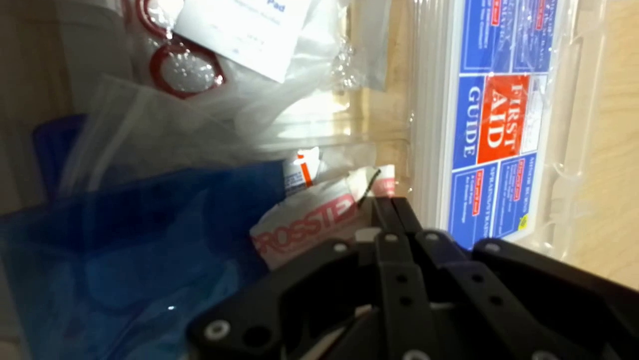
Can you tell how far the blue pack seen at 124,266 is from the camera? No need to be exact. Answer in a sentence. That's 14 centimetres.
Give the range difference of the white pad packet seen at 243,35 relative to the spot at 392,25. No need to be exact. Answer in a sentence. Depth difference is -3 centimetres.
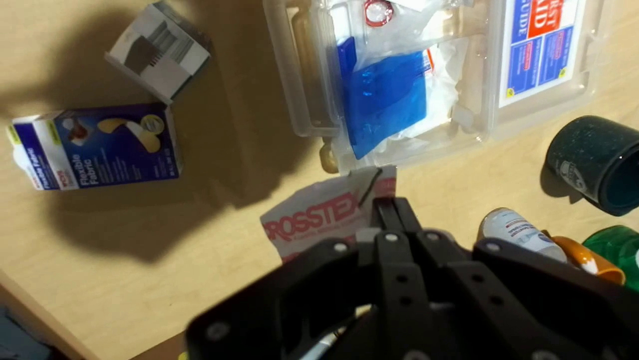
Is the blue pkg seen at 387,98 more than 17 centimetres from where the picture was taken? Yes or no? yes
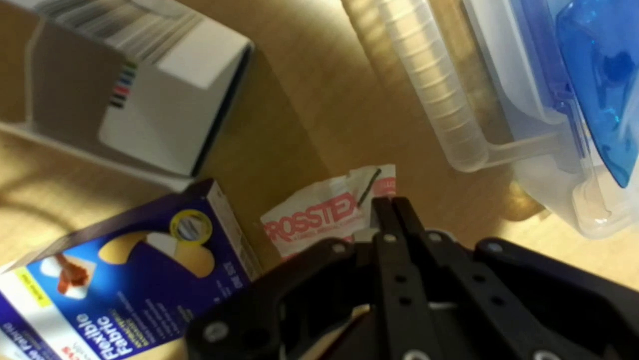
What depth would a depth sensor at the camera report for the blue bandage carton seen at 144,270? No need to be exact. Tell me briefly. 18 centimetres from the camera.
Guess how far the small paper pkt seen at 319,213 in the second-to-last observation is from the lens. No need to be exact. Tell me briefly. Maybe 18 centimetres.
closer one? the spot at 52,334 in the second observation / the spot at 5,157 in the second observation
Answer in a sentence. That's the spot at 5,157 in the second observation.
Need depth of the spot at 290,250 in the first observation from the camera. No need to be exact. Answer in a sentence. I'd say 17 centimetres.
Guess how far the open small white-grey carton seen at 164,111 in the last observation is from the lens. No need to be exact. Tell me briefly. Around 10 centimetres.
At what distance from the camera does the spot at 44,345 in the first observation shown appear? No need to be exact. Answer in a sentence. It's about 13 centimetres away.
